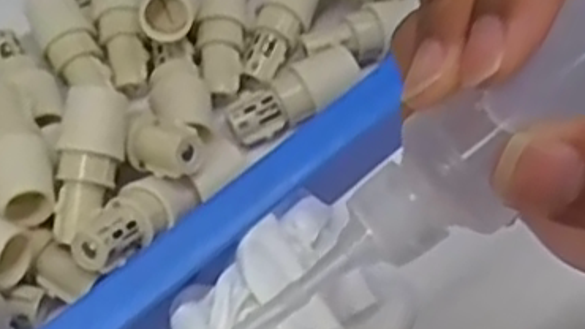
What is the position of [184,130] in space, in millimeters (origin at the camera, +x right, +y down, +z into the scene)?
(-38, -12, 323)

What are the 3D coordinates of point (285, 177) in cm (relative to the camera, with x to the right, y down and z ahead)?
(-0.2, 0.5, 31.3)

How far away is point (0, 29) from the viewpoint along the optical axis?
1.208 ft

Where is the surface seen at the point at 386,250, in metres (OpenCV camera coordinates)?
(0.020, 0.018, 0.194)

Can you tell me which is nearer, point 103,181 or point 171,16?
point 103,181

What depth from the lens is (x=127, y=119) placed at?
325 mm

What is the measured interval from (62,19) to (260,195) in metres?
0.118

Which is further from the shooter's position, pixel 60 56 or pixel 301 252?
pixel 60 56

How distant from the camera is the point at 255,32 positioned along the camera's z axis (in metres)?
0.375

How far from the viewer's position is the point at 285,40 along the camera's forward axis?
374 mm

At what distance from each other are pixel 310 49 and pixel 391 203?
186mm

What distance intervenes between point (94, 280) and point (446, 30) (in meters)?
0.163

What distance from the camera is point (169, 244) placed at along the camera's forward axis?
0.307 m

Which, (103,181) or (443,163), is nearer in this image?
(443,163)

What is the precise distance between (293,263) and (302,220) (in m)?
0.018

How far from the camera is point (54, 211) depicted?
304 mm

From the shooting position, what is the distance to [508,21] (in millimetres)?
176

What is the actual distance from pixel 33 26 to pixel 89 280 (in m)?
0.117

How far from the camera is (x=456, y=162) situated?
0.181m

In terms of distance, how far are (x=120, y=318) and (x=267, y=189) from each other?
0.065 metres

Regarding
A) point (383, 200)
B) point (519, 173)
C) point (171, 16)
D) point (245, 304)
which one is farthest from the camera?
point (171, 16)

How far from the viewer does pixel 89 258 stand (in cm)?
29.6

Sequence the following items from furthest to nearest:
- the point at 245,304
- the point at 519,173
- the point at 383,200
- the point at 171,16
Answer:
the point at 171,16 → the point at 245,304 → the point at 383,200 → the point at 519,173
